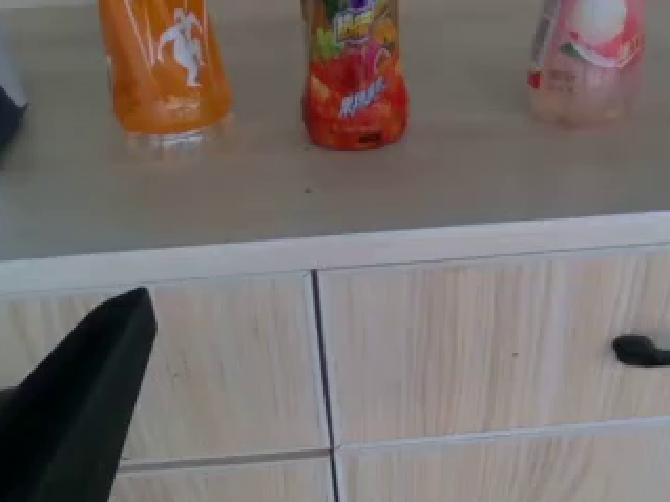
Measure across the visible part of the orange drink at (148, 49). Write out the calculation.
Physical span: about 5.8 cm
Edge pixels: (107, 57), (217, 36)
Span in pixels = sqrt((217 - 107)^2 + (57 - 36)^2) = 112 px
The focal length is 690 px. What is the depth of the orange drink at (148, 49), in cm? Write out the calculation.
Distance from the camera = focal length * physical span / span in pixels = 690 * 5.8 / 112 = 35.7 cm
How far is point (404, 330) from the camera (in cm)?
36.8
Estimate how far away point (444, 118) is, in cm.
42.8
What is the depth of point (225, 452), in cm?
41.7
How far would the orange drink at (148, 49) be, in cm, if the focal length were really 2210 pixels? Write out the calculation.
Distance from the camera = focal length * physical span / span in pixels = 2210 * 5.8 / 112 = 114.4 cm
